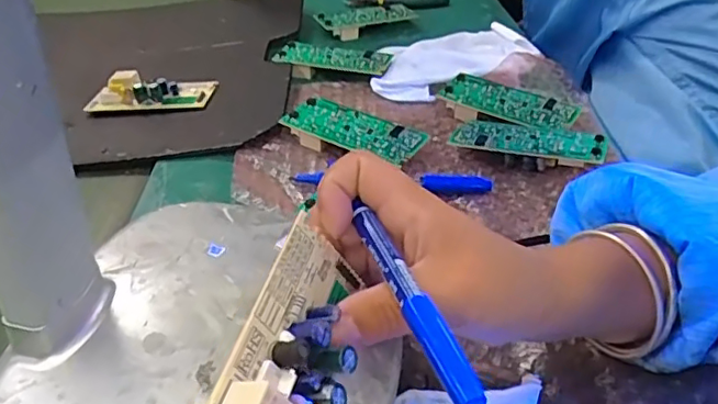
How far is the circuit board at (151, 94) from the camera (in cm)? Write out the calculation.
Opposite edges: (98, 91), (216, 87)
Physical span ≈ 10.6 cm
Apparent span = √((216 - 98)² + (91 - 87)²) = 118 px
Focal length ≈ 620 px
Distance from the camera = focal length × physical span / apparent span = 620 × 10.6 / 118 = 55.7 cm
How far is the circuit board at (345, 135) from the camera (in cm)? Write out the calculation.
Opposite edges: (292, 109), (419, 150)
Physical span ≈ 10.4 cm
Apparent span = √((419 - 292)² + (150 - 109)²) = 133 px
Distance from the camera = focal length × physical span / apparent span = 620 × 10.4 / 133 = 48.5 cm
